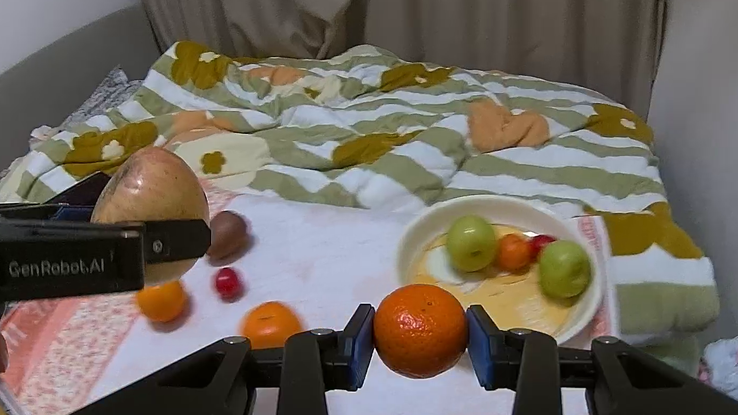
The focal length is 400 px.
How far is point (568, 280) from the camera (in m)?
0.339
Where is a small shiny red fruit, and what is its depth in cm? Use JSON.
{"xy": [228, 280], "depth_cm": 36.5}
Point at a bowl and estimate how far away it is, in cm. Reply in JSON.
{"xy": [497, 208], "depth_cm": 43.8}
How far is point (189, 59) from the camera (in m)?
1.104
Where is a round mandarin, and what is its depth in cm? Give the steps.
Location: (421, 329)
Endpoints: (374, 331), (468, 331)
Span in pixels = 468 - 374 = 94 px
Real span: about 3.0 cm
Distance from the camera = focal length * real span / span in pixels = 400 * 3.0 / 94 = 12.8 cm
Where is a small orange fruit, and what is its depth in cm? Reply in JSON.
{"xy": [513, 251], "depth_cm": 38.2}
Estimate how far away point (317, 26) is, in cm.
135.5
